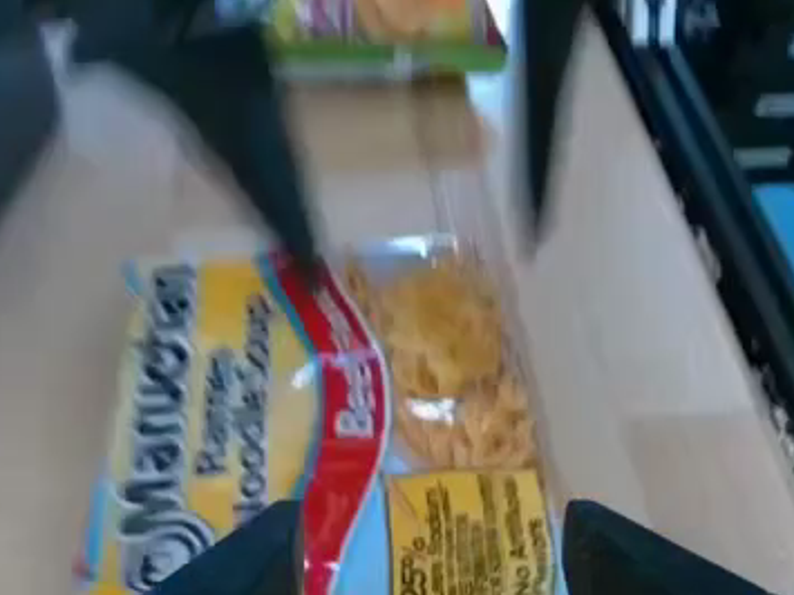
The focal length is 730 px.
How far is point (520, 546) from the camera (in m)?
0.163
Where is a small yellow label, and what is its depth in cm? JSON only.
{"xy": [470, 529], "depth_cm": 16.5}
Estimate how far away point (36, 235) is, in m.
0.259
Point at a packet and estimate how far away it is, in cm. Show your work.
Pixel: (329, 394)
Edge pixels: (114, 424), (543, 493)
Span in pixels = √((543 - 114)² + (493 - 424)²) = 435 px
Actual span ≈ 10.9 cm
Distance = focal length × actual span / span in pixels = 730 × 10.9 / 435 = 18.3 cm
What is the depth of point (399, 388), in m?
0.185
